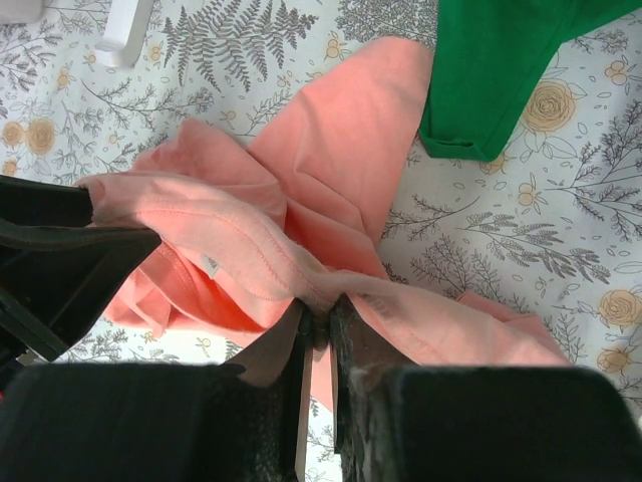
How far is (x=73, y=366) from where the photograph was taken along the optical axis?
0.035 m

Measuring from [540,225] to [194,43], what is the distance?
0.351 m

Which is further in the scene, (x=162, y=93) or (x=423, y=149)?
(x=162, y=93)

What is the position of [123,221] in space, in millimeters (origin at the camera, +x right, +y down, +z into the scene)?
(-119, -14, 231)

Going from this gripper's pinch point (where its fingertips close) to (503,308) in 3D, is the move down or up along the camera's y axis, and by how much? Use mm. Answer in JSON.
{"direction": "down", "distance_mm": 30}

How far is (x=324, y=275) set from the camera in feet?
0.448

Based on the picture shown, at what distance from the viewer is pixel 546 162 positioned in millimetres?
299

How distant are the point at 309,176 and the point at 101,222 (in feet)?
0.522

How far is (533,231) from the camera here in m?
0.302

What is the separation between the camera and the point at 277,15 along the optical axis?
35.5 centimetres

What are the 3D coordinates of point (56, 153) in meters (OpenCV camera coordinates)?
(-0.290, -0.100, 0.420)

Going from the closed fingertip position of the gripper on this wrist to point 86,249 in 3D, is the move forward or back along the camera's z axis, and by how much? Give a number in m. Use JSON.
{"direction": "forward", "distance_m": 0.047}

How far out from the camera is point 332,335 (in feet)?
0.426

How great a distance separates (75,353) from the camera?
16.30 inches

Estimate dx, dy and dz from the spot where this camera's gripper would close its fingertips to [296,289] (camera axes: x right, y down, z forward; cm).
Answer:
(-0.9, -0.4, -1.6)

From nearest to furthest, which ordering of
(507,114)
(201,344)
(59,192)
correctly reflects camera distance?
(59,192), (507,114), (201,344)

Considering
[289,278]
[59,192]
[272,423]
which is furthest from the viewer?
[59,192]

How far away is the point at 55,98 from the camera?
0.420 meters

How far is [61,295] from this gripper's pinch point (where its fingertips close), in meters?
0.137

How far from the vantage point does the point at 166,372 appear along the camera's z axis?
0.034m

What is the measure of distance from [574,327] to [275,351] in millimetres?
292

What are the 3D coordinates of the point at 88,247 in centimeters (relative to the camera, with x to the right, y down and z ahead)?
(-11.9, 0.1, 19.6)

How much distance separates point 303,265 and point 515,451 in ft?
0.356

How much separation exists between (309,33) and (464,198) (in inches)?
7.84

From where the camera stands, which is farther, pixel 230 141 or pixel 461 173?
pixel 230 141

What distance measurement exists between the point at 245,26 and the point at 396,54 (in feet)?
0.504

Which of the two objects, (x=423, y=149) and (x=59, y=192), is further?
(x=423, y=149)
